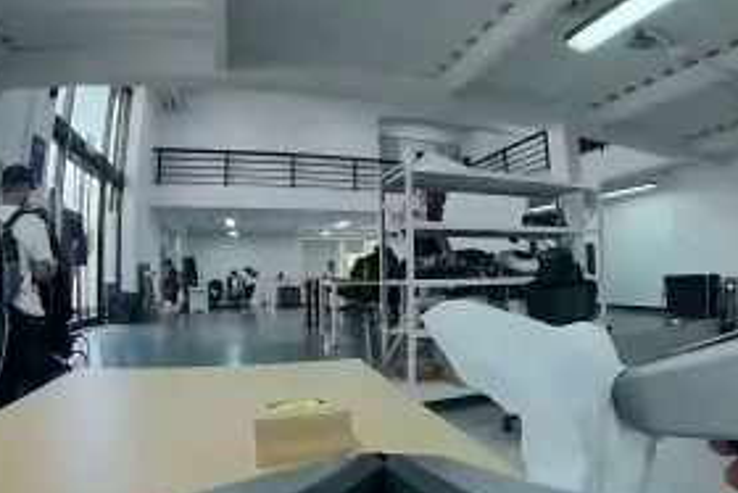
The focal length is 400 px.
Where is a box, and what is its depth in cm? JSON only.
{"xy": [307, 431], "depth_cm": 61.5}
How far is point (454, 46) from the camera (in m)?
2.818
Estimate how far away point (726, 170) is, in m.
4.531
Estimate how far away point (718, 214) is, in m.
4.672
